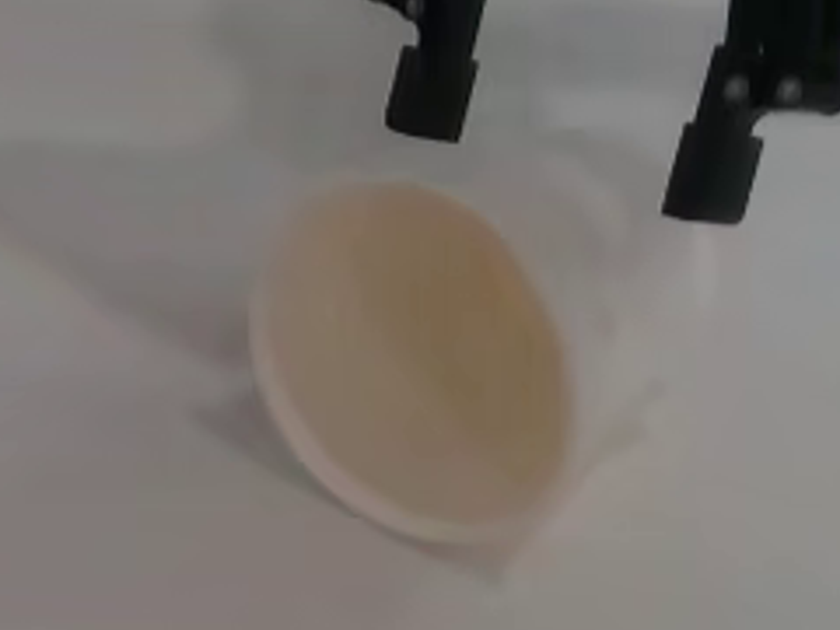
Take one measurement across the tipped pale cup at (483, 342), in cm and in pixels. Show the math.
Real size ≈ 8.5 cm
Opposite edges: (290, 219), (623, 432)
Apparent size = √((623 − 290)² + (432 − 219)²) = 395 px
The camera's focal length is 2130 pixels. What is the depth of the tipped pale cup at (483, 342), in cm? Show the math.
Distance from the camera = focal length × real size / apparent size = 2130 × 8.5 / 395 = 45.8 cm
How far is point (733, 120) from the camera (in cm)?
42.6
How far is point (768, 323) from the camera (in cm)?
48.7
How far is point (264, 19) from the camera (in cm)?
61.4
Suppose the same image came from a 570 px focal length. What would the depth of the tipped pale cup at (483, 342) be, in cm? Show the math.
Distance from the camera = focal length × real size / apparent size = 570 × 8.5 / 395 = 12.3 cm
